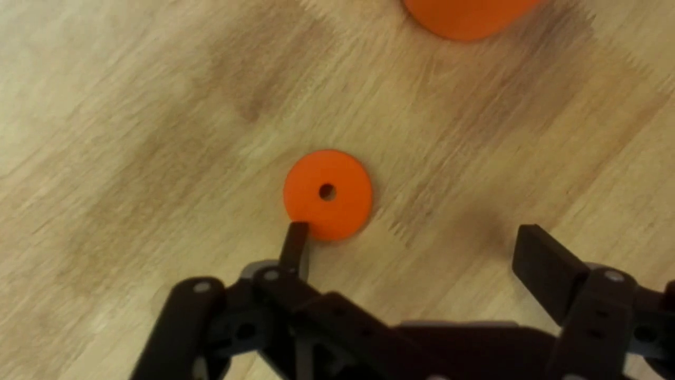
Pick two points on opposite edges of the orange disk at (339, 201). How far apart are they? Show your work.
Real size ≈ 3.8 cm
Endpoints: (293, 165), (365, 222)
Size in the image = √((365 - 293)² + (222 - 165)²) = 92 px
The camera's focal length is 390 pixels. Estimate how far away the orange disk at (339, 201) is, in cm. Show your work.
Distance = focal length · real size / size in the image = 390 · 3.8 / 92 = 16.1 cm
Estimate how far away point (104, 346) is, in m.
0.16
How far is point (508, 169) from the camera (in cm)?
17.0
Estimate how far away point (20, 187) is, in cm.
16.3
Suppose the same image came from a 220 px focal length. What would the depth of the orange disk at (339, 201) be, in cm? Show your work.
Distance = focal length · real size / size in the image = 220 · 3.8 / 92 = 9.1 cm
